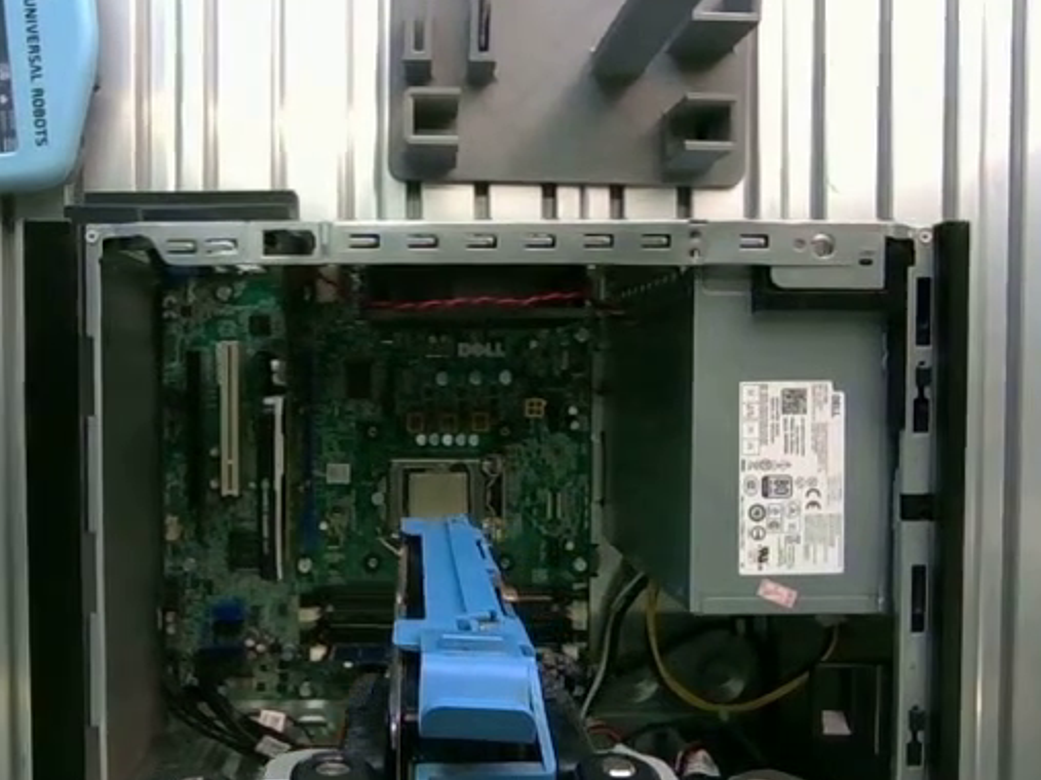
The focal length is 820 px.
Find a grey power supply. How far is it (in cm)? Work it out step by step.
Pixel: (781, 464)
Endpoints: (751, 274), (751, 612)
Size in the image = 612 - 274 = 338 px
True size ≈ 13.5 cm
Depth = focal length * true size / size in the image = 820 * 13.5 / 338 = 32.8 cm
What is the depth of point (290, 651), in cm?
45.7
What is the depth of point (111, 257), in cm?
32.8
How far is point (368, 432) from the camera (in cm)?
45.9
